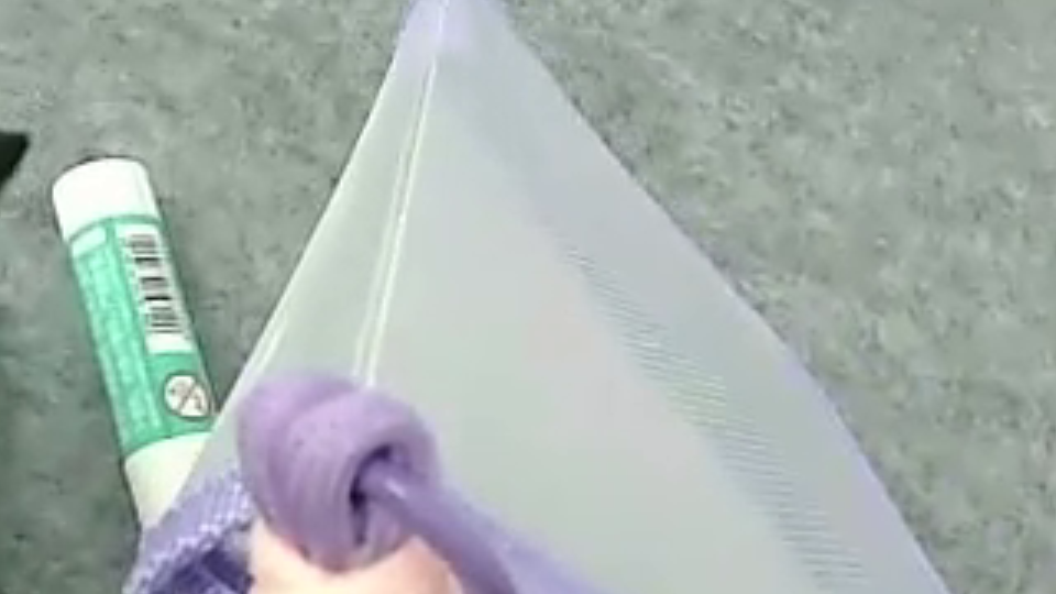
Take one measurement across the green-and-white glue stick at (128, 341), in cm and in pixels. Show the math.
True size ≈ 2.0 cm
Endpoints: (94, 351), (192, 324)
Size in pixels = √((192 − 94)² + (351 − 324)²) = 102 px
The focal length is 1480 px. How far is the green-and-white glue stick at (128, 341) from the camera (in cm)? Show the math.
Distance = focal length × true size / size in pixels = 1480 × 2.0 / 102 = 29.0 cm
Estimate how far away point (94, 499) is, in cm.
29.0
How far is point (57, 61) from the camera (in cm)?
32.0
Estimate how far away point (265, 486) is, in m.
0.101
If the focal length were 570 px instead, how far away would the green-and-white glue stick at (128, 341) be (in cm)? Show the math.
Distance = focal length × true size / size in pixels = 570 × 2.0 / 102 = 11.2 cm
